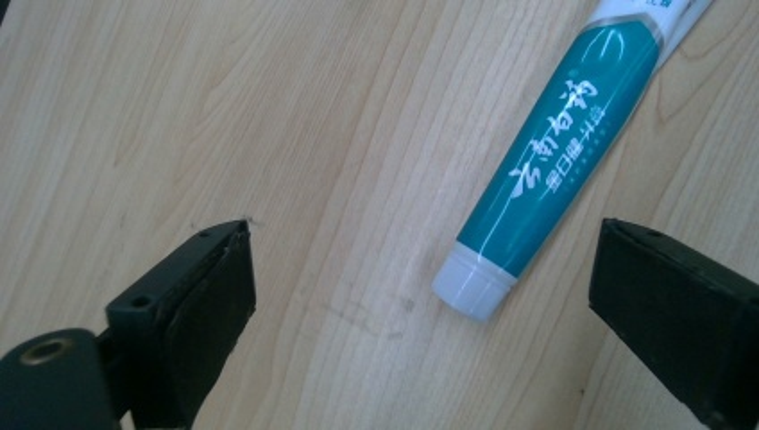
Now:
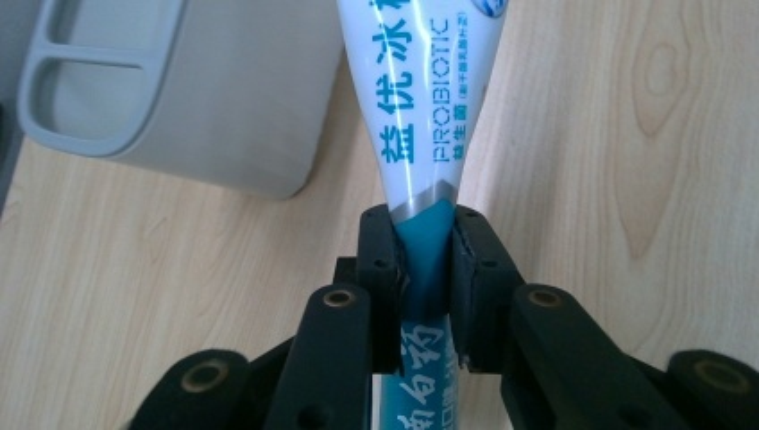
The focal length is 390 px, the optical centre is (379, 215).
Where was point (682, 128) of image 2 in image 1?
out of view
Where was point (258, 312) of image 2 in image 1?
[295, 37]
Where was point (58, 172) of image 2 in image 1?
out of view
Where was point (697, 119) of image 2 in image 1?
out of view
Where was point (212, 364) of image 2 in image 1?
on the gripper
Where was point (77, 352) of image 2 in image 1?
[96, 87]
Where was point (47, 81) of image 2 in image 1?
out of view
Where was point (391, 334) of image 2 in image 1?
out of view
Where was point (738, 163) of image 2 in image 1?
out of view
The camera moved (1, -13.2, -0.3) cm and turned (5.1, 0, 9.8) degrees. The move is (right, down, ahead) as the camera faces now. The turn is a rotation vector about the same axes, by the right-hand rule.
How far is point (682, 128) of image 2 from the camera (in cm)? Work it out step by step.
In image 1: out of view, so can't triangulate
Depth ~ 17.3 cm
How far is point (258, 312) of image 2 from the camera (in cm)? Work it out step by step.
In image 1: (295, 37)
Lens distortion: small
Corrected for the turn = (295, 37) rotated by (-5.1, 0, -9.8) degrees = (273, 93)
Disparity in y = 93 - 312 = -219 px
Pixels from centre = 93 - 215 = -122 px
Depth = (focal length * move down - pixels from centre * move ahead) / disparity = (390 * (-13.2) - (-122) * (-0.3)) / (-219) = (-5148 - 36.6) / (-219) = -5184.6 / (-219) = 23.7 cm
